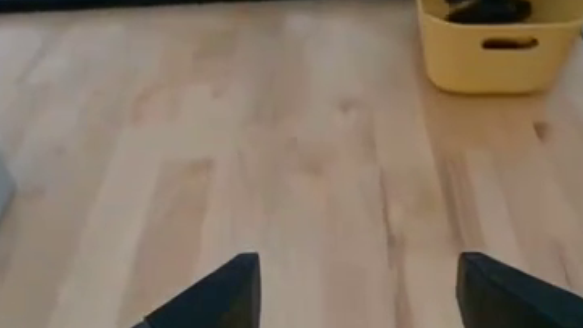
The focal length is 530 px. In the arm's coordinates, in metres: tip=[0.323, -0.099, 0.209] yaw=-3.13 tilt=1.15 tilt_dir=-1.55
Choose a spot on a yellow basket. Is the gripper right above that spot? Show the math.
Yellow basket: at (485, 58)
Where the gripper would land: below the picture
Offset right in the picture ~ 0.138 m
Offset up in the picture ~ 0.345 m
Picture right, in the arm's axes = (cos(yaw), sin(yaw)) = (cos(-3.13), sin(-3.13)) = (-1.000, -0.012)
Picture up, in the arm's axes = (-sin(yaw), cos(yaw)) = (0.012, -1.000)
Move = offset right * picture right + offset up * picture up = 0.138 * (-1.000, -0.012) + 0.345 * (0.012, -1.000) = (-0.134, -0.347) m
Goal = tip + move = (0.323, -0.099) + (-0.134, -0.347) = (0.189, -0.446) m
Distance to move = sqrt((-0.134)**2 + (-0.347)**2) = 0.372 m
Lined up (within 0.02 m)? 0.372 >= 0.02, so no
